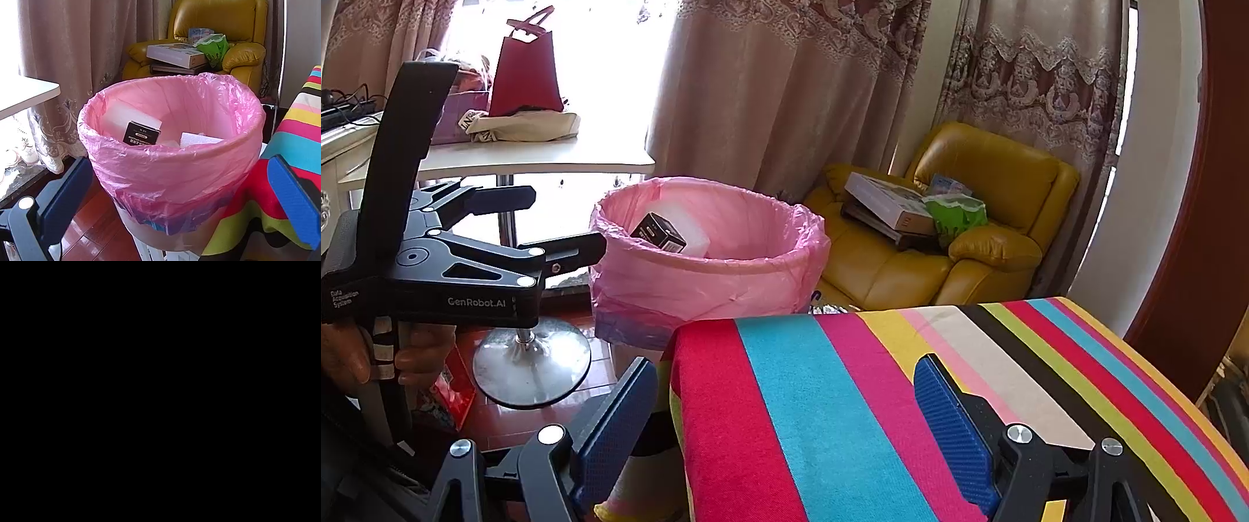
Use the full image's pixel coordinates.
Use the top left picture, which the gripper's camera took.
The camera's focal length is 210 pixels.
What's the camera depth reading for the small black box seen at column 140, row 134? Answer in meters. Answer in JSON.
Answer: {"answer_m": 0.267}
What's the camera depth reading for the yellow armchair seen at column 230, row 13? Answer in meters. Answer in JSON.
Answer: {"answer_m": 1.410}
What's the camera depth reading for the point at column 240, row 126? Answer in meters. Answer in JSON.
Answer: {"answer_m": 0.291}
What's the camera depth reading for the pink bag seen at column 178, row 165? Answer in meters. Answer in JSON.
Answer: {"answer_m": 0.177}
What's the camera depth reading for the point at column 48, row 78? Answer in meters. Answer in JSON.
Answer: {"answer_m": 0.945}
